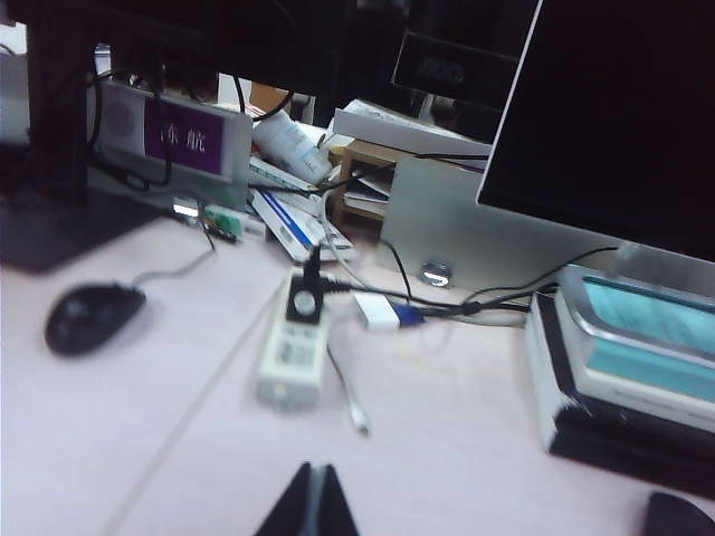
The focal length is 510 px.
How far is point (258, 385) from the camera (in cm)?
43.5
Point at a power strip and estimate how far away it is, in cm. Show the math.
Position in the image: (292, 367)
Endpoints: (285, 410), (302, 290)
Span in pixels = √((302 - 285)² + (410 - 290)²) = 121 px
Physical span ≈ 11.3 cm
Depth = focal length × physical span / span in pixels = 510 × 11.3 / 121 = 47.6 cm
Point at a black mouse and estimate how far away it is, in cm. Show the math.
Position in the image: (91, 313)
Endpoints: (48, 345), (125, 287)
Span in pixels = √((125 - 48)² + (345 - 287)²) = 96 px
Physical span ≈ 8.8 cm
Depth = focal length × physical span / span in pixels = 510 × 8.8 / 96 = 46.8 cm
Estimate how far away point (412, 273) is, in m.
0.716
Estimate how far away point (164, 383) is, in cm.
45.2
